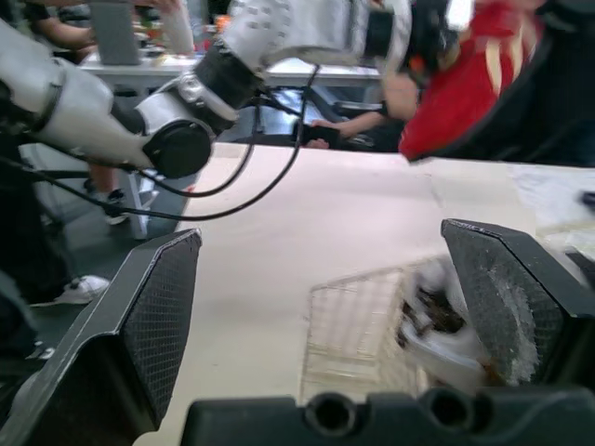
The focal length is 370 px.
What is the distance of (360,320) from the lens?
385mm

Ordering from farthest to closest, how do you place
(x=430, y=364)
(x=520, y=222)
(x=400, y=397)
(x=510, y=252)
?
(x=520, y=222) → (x=430, y=364) → (x=510, y=252) → (x=400, y=397)

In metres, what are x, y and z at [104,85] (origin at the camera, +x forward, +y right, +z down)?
(0.297, -0.160, -0.114)

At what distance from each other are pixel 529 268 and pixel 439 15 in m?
0.289

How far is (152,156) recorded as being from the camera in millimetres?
316

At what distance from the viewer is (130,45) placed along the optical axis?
3.359 ft

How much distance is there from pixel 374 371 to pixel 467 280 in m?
0.280

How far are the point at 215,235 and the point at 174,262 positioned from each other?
388 mm

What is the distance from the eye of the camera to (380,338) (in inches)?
14.22

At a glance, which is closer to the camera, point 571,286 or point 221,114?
point 571,286

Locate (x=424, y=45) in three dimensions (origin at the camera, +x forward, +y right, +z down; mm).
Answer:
(292, 103, -145)

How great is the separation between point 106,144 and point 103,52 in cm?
93.1

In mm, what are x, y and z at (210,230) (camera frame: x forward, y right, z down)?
(466, -112, 10)

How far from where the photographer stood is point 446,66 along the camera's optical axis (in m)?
0.289

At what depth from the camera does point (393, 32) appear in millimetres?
294

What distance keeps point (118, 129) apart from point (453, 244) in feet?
0.944

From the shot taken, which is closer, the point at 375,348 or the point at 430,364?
the point at 430,364

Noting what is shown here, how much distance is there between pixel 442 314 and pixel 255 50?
0.257 m

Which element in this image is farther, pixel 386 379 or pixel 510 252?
pixel 386 379

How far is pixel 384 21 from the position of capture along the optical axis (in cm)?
29.3

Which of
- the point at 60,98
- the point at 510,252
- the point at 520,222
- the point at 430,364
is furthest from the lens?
the point at 520,222

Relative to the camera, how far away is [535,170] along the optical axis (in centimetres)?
69.6

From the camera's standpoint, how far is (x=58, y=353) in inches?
2.22
